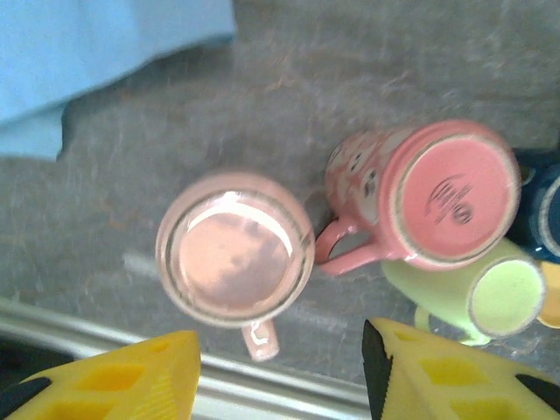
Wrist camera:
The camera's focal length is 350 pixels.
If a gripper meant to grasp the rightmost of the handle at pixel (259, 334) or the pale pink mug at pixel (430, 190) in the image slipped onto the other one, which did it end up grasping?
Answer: The handle.
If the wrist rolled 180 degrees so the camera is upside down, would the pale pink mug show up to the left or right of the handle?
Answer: Left.
